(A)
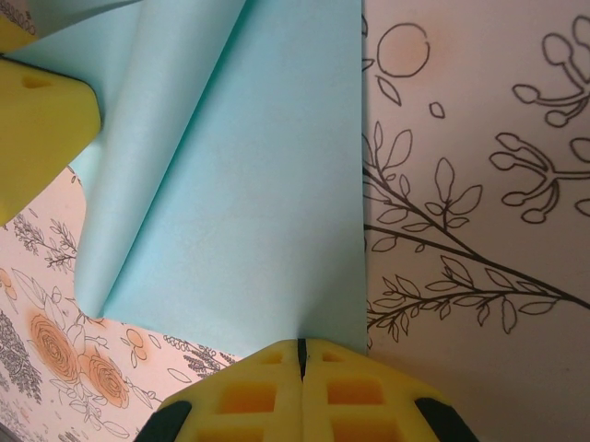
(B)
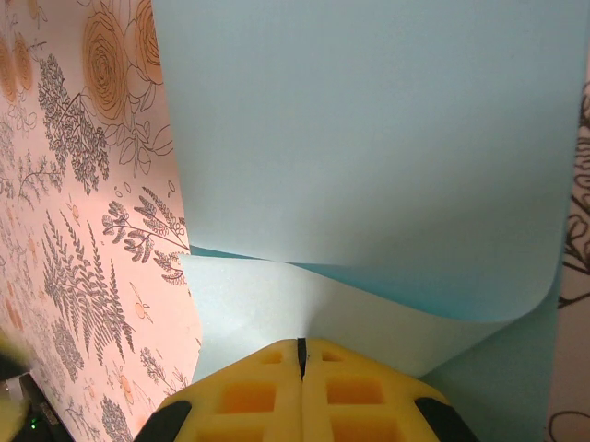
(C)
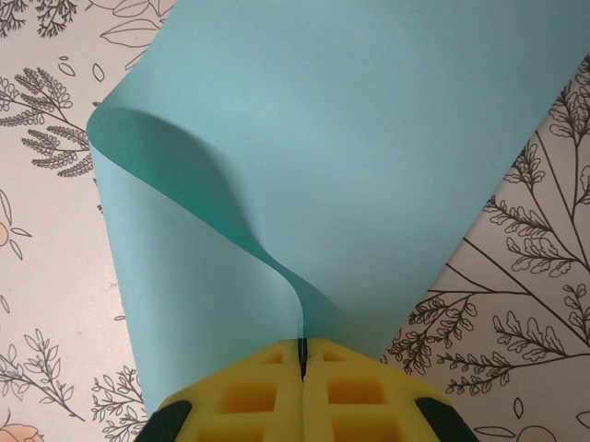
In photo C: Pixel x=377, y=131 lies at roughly 89 mm from the camera.
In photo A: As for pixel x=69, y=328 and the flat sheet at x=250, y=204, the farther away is pixel x=69, y=328.
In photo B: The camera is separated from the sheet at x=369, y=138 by 71 mm.
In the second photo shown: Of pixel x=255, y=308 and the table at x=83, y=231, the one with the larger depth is the table at x=83, y=231.
